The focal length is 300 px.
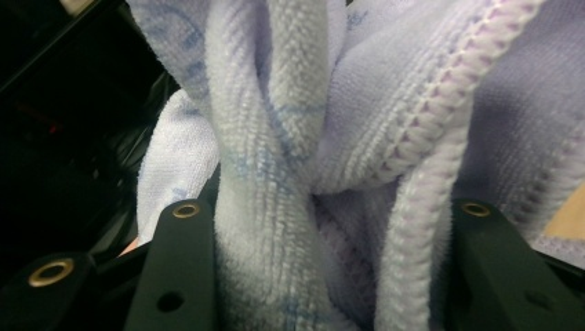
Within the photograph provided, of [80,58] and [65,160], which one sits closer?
[65,160]

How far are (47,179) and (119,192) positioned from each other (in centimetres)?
29.6

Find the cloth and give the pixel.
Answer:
[324, 159]

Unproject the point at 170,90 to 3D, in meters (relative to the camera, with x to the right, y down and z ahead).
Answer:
(-0.704, -0.434, 1.718)

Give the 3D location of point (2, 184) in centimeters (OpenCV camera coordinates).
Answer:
(-110.9, 7.0, 113.5)

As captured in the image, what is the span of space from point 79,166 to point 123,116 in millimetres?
437

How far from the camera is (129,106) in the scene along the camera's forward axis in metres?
1.728

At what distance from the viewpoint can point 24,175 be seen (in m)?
1.184

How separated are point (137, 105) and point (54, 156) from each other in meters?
0.546

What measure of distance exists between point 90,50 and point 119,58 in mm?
141

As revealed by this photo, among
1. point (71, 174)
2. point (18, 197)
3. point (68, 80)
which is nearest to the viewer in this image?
point (18, 197)

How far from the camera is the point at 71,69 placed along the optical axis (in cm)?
143.5

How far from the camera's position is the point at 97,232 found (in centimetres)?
145.4

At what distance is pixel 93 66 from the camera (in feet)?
4.953

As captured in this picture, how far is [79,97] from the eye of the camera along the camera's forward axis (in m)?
1.517

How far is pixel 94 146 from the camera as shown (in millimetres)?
1638

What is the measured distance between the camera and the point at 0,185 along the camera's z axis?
44.61 inches
